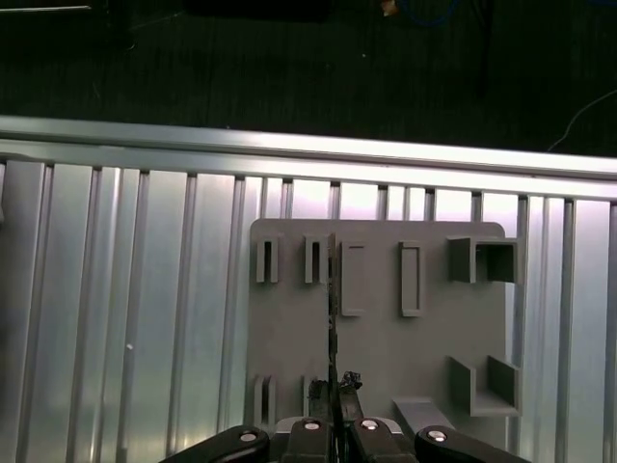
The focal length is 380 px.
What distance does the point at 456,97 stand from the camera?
3.757 feet

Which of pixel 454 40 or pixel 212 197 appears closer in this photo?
pixel 212 197

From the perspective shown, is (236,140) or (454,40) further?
(454,40)

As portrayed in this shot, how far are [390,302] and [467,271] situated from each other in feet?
0.208

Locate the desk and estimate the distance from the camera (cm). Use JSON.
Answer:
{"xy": [145, 318], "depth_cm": 30.9}

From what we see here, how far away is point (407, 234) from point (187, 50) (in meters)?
1.074

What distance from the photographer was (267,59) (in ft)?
3.708

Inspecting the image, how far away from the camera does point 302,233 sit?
1.007 feet

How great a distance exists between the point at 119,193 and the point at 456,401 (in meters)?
0.315

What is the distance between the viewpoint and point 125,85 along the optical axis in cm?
111.7

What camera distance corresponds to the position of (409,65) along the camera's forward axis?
3.761ft

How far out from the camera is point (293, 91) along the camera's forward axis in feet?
3.700

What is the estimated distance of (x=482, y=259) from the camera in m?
0.310

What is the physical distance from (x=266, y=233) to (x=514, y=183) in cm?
21.1

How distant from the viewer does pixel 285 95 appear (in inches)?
44.33

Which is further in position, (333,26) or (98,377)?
(333,26)

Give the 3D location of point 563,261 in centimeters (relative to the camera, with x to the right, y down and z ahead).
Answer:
(21.4, 2.1, 31.6)

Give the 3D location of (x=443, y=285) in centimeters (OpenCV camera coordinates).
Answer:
(11.0, 3.9, 30.8)

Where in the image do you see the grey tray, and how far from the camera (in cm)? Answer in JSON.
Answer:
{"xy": [386, 356], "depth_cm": 30.5}
